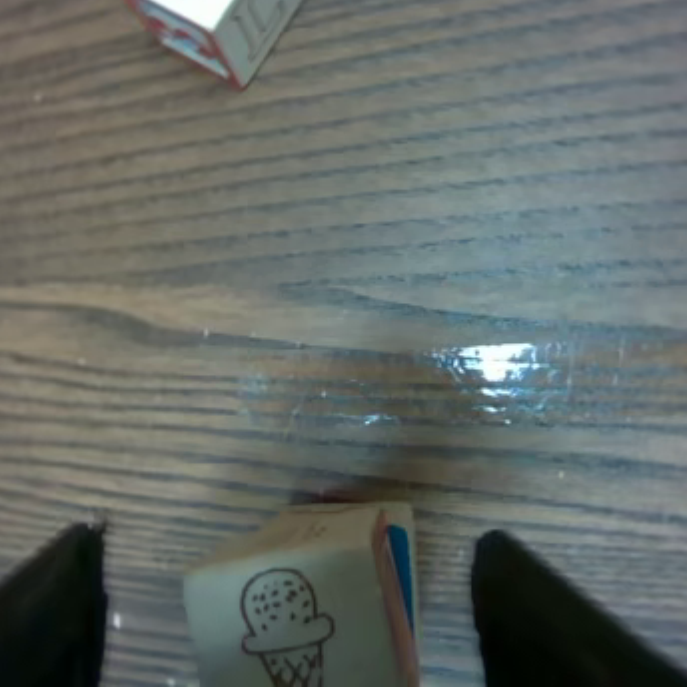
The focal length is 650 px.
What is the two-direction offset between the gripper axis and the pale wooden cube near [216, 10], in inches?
Left 0.8 in / up 3.0 in
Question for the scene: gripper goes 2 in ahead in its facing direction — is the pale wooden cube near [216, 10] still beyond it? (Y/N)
Y
